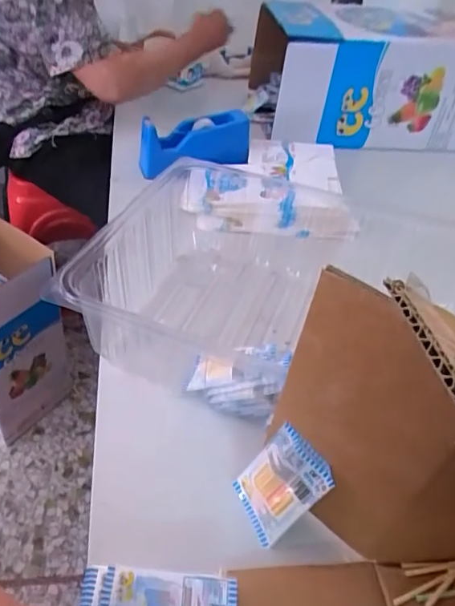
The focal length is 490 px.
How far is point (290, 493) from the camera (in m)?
0.429
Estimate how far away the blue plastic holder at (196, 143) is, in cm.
90.2
